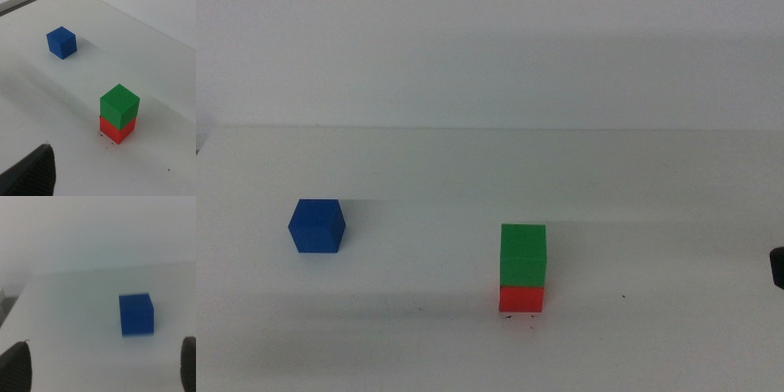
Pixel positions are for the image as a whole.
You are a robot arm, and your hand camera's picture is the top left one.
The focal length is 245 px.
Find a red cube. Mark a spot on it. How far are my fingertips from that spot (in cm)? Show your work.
Where the fingertips would meet: at (128, 165), depth ≈ 11.9 cm
Red cube: at (117, 131), depth ≈ 44.9 cm
Forward = object depth - fingertip depth = 44.9 - 11.9 = 33.0 cm
Right of the fingertips ≈ 0.2 cm
Down from the fingertips ≈ 2.7 cm
Straight-line distance = √(forward² + right² + down²) = √(33.0² + 0.2² + 2.7²) = 33.1 cm
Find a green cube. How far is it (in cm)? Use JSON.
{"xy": [119, 105], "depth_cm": 40.8}
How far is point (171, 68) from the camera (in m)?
0.643
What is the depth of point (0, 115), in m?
0.516
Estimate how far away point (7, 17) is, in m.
0.736
